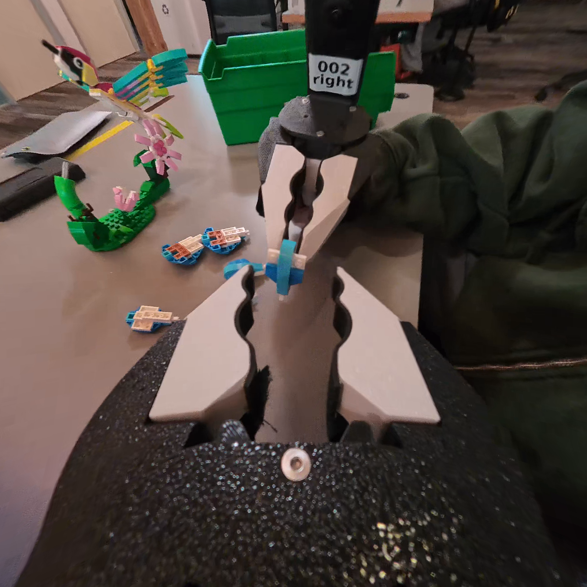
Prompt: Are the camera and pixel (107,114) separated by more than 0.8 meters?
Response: No.

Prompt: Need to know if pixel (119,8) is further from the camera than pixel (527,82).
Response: Yes.

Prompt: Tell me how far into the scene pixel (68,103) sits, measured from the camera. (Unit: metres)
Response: 2.63 meters.

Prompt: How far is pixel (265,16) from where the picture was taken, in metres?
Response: 1.59 meters.

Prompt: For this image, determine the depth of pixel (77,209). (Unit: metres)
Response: 0.26 meters.

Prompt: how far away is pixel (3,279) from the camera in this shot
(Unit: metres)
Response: 0.27 meters.

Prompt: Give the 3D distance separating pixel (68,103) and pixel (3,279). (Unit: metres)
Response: 3.73 meters.

